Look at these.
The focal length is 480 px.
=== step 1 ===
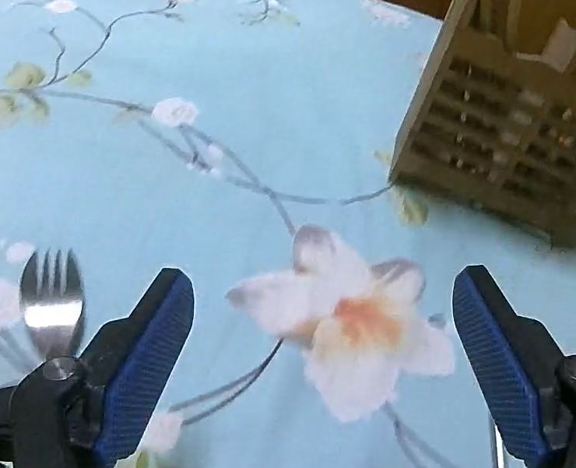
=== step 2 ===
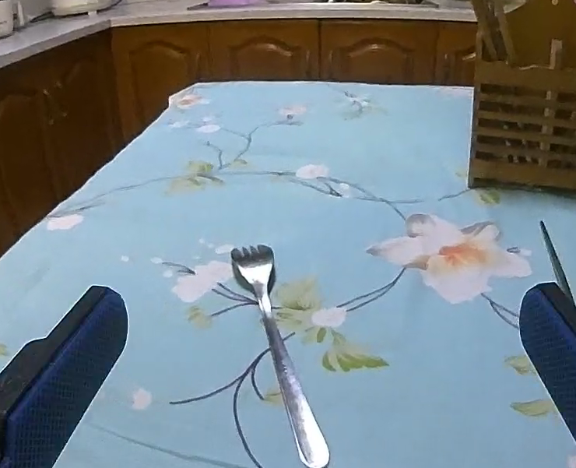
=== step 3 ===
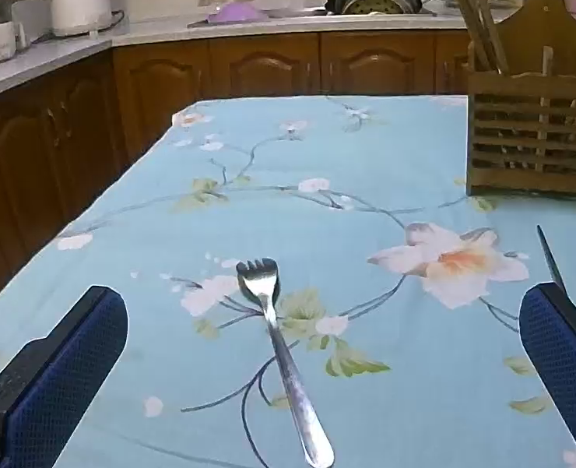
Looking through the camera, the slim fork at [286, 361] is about two hundred sixty-seven millimetres away.
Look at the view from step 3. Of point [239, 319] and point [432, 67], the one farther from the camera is point [432, 67].
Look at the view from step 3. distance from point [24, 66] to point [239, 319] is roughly one thousand one hundred sixty-five millimetres
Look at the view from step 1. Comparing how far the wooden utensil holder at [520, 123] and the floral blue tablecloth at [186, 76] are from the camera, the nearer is the wooden utensil holder.
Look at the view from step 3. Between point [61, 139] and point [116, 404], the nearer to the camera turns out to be point [116, 404].
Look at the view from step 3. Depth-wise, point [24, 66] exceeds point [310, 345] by eight hundred thirty-two millimetres.
